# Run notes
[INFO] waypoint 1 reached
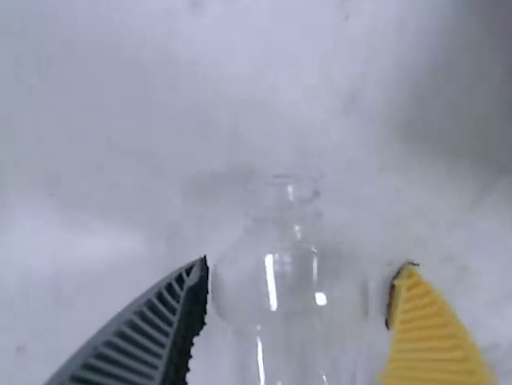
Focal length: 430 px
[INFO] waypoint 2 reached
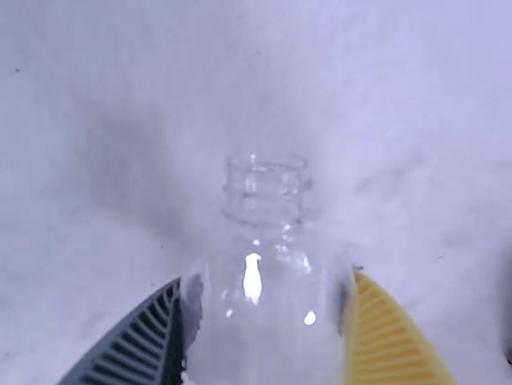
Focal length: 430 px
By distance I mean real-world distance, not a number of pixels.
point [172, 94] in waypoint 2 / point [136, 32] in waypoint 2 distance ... 0.020 m.
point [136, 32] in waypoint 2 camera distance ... 0.127 m.
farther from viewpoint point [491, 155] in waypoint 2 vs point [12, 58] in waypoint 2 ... Point [491, 155] in waypoint 2.
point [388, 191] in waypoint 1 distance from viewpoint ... 0.131 m.
